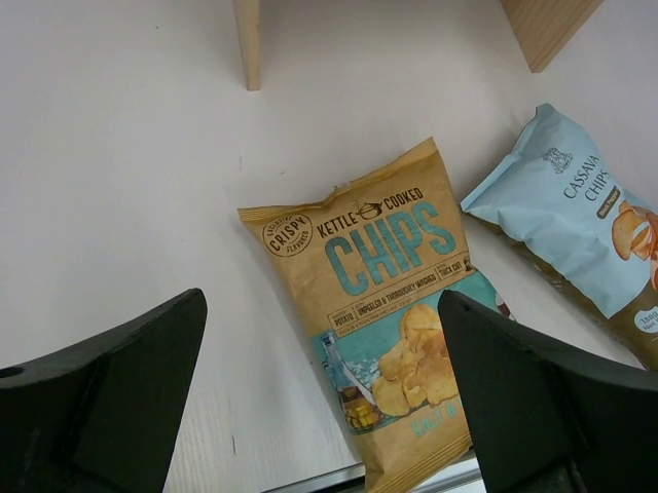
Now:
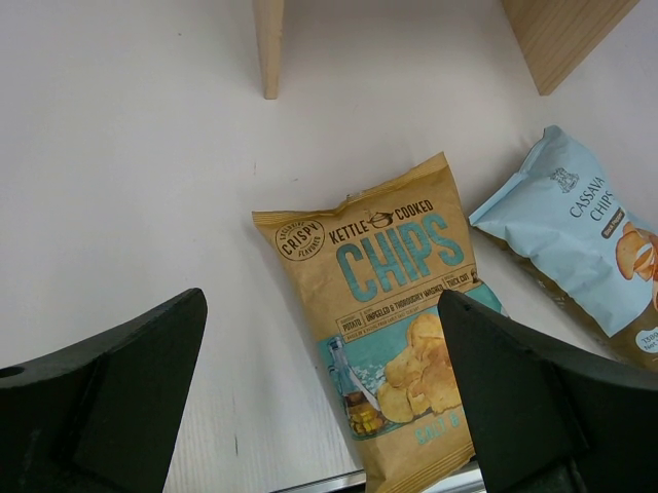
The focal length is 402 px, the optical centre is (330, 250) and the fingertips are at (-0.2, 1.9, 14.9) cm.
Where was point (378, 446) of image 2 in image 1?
[375, 440]
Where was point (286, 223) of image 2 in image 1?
[273, 218]
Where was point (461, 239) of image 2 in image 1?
[452, 227]
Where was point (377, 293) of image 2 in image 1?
[369, 286]
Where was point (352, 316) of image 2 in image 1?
[343, 311]
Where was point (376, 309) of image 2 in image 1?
[368, 302]
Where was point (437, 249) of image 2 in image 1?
[428, 237]
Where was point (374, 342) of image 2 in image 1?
[367, 336]
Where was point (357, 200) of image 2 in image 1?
[345, 191]
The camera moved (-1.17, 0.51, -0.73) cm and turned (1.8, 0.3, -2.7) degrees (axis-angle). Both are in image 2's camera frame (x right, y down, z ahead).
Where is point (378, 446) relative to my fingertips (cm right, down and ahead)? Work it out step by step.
Match in image 1: (375, 440)
Lens distortion: small
With the camera's turn undone = (375, 440) rotated by (-1.8, -0.3, 2.7) degrees = (364, 457)
Shift in x = 364 - 378 = -14 px
Pixels from centre = 364 - 330 = 34 px
Depth = (focal length * move right - pixels from centre * move ahead) / shift = (402 * (-1.17) - 34 * (-0.73)) / (-14) = (-470.34 - (-24.82)) / (-14) = -445.52 / (-14) = 31.8 cm
Right of the camera: about 3.8 cm
Down from the camera: about 15.7 cm
Offset = (right, down, depth) - fingertips = (3.8, 15.7, 31.8) - (-0.2, 1.9, 14.9) = (4.0, 13.8, 16.9) cm
Would closing now pinch that exact spot? no
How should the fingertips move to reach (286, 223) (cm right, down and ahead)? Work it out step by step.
Match in image 1: (273, 218)
Lens distortion: small
With the camera's turn undone = (273, 218) rotated by (-1.8, -0.3, 2.7) degrees = (272, 228)
Shift in x = 272 - 286 = -14 px
Pixels from centre = 272 - 330 = -58 px
Depth = (focal length * move right - pixels from centre * move ahead) / shift = (402 * (-1.17) - (-58) * (-0.73)) / (-14) = (-470.34 - 42.34) / (-14) = -512.68 / (-14) = 36.6 cm
Right of the camera = (x - centre x) * depth / focal length = (286 - 330) * 36.6 / 402 = -4.0 cm
Down from the camera = (y - centre y) * depth / focal length = (223 - 250) * 36.6 / 402 = -2.5 cm
Offset = (right, down, depth) - fingertips = (-4.0, -2.5, 36.6) - (-0.2, 1.9, 14.9) = (-3.8, -4.4, 21.7) cm
Would closing now pinch that exact spot? no
